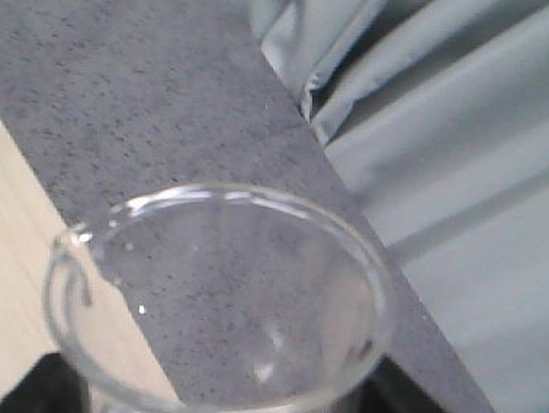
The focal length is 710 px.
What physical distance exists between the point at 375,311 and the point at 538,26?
474mm

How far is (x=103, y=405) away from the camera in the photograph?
0.327ft

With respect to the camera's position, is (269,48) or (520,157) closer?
(520,157)

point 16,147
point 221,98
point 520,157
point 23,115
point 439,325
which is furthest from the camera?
point 439,325

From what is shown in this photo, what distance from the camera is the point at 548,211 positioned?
0.60 meters

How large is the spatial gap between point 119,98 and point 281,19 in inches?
9.18

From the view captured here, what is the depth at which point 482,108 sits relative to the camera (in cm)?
56.9

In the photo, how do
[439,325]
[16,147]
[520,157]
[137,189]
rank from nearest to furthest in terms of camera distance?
[16,147]
[137,189]
[520,157]
[439,325]

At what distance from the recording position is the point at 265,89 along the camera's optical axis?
1.997 feet

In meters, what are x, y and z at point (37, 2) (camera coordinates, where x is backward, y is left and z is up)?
(-0.434, 0.147, 0.127)

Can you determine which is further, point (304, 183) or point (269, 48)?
point (269, 48)

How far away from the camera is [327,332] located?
0.12 meters

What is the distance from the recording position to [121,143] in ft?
1.42

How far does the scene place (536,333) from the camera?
59.4 cm

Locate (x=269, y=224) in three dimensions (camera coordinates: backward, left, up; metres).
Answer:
(-0.113, 0.001, -0.003)

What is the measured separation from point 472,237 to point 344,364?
0.54 m

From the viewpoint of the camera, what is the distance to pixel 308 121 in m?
0.63

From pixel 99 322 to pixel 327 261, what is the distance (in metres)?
0.04

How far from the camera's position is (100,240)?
0.11 meters

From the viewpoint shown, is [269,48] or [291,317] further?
[269,48]

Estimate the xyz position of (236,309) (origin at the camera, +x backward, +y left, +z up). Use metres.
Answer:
(-0.129, 0.007, -0.019)

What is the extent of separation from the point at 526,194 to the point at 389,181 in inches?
4.30

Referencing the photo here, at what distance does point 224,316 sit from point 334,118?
0.50 metres
